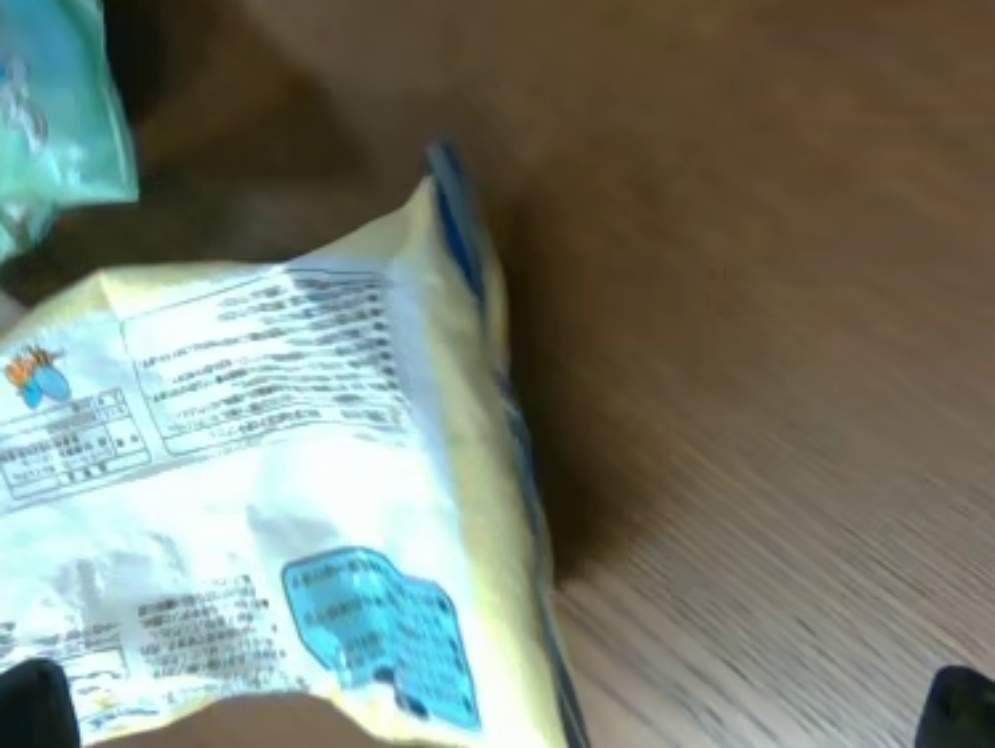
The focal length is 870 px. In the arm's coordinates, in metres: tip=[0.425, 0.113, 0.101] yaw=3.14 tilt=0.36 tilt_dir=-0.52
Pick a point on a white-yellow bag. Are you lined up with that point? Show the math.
White-yellow bag: pixel (214, 504)
Where the gripper would land: (645, 434)
Offset right in the picture ≈ -0.089 m
Offset up in the picture ≈ -0.015 m
Picture right, in the arm's axes = (cos(yaw), sin(yaw)) = (cos(3.14), sin(3.14)) = (-1.000, 0.002)
Picture up, in the arm's axes = (-sin(yaw), cos(yaw)) = (-0.002, -1.000)
Move = offset right · picture right + offset up · picture up = -0.089 · (-1.000, 0.002) + (-0.015) · (-0.002, -1.000) = (0.089, 0.015) m
New position = tip + move = (0.425, 0.113) + (0.089, 0.015) = (0.514, 0.128) m
Distance to move = √(0.089² + 0.015²) = 0.090 m
Lined up (within 0.02 m)? 0.090 ≥ 0.02, so no
